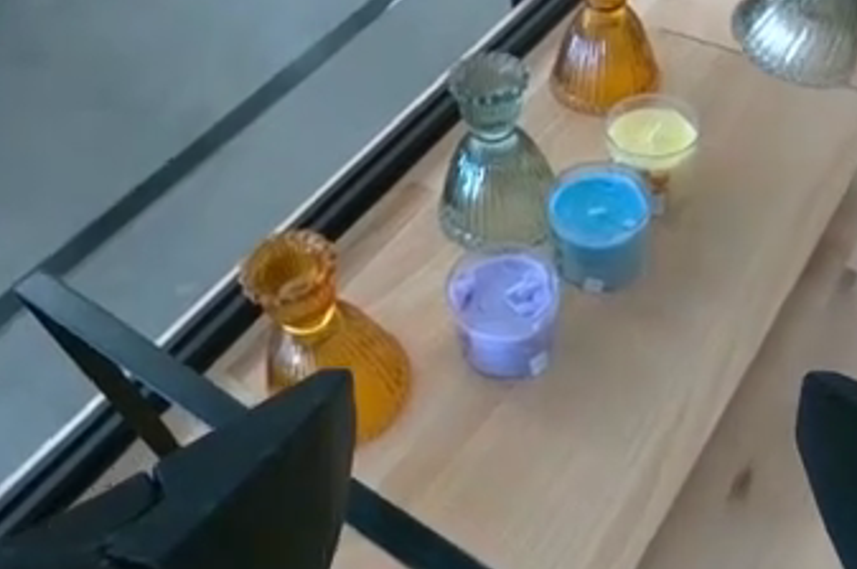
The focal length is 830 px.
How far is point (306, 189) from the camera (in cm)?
176.5
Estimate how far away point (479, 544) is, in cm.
33.9
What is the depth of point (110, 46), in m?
2.186
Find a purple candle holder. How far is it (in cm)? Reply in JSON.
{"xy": [502, 283], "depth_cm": 38.1}
